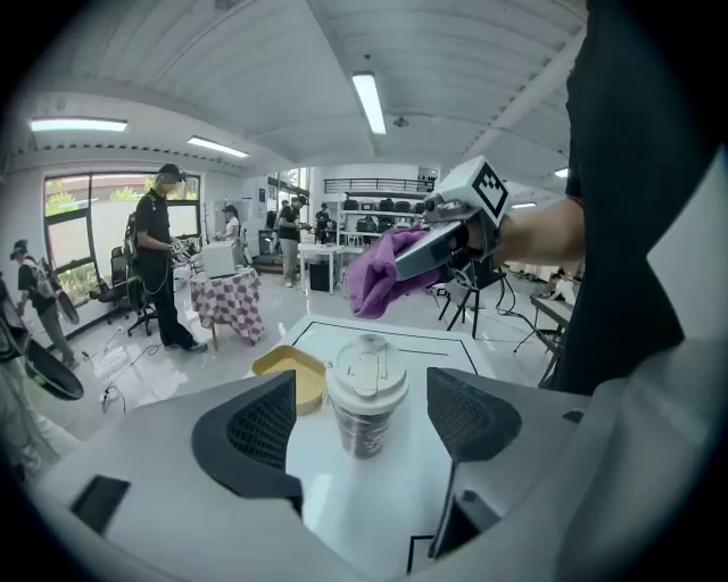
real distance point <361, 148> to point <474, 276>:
4358 mm
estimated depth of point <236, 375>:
1199 mm
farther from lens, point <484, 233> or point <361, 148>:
point <361, 148>
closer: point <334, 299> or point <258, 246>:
point <334, 299>
